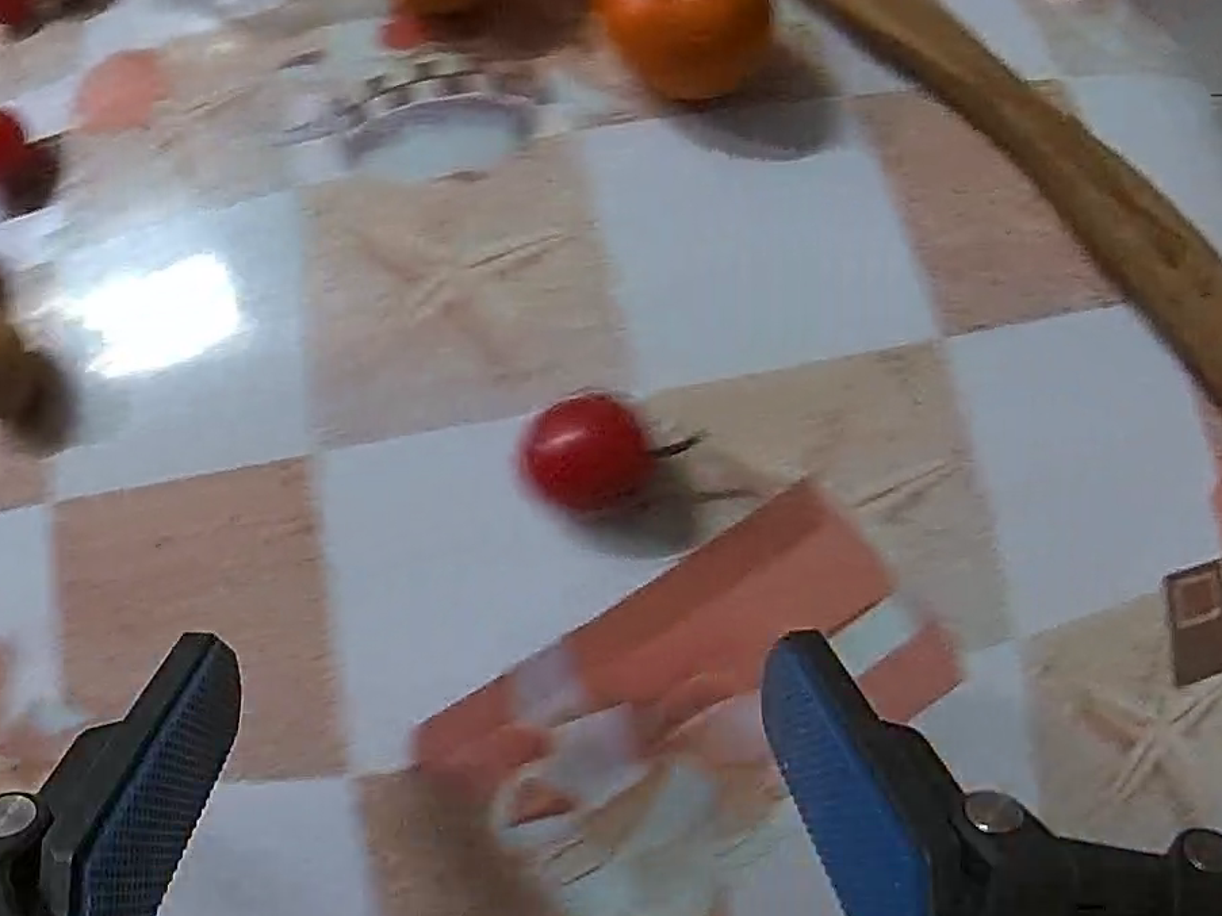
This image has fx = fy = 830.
Input: Looking at the picture, what's the actual width of the red cherry tomato? (in cm) Return JSON.
Output: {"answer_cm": 2.4}
Input: What's the straight distance from the long wooden stick seen at [991, 100] over to the red cherry tomato seen at [587, 448]? (in cm) Return JSON.
Output: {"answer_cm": 12.8}
